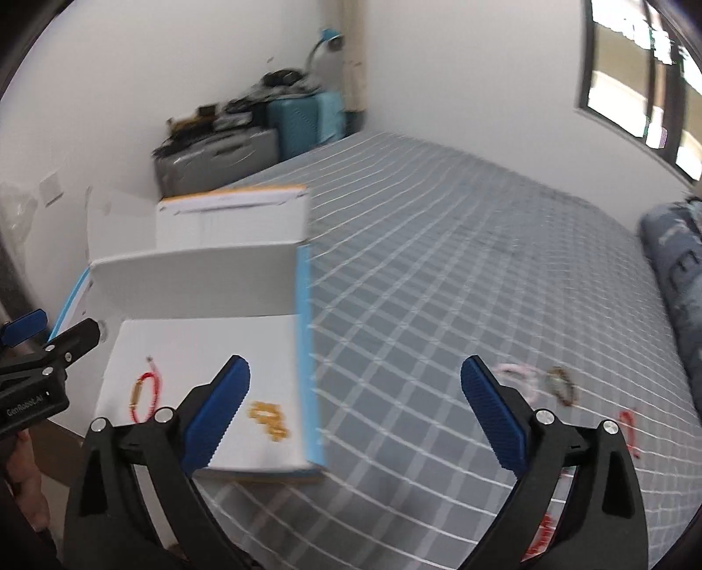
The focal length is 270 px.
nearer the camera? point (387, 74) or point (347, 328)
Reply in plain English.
From the camera's viewpoint, the closer of point (387, 74) and point (347, 328) is point (347, 328).
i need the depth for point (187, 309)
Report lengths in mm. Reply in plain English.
Point (187, 309) appears at a camera distance of 332 mm.
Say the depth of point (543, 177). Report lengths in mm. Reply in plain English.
From the viewpoint of this photo, point (543, 177) is 878 mm away.
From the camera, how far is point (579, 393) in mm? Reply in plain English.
In this image, the depth of point (579, 393) is roughly 285 mm.
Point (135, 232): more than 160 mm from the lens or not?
yep
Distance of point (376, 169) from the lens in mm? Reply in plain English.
Point (376, 169) lies at roughly 880 mm from the camera.
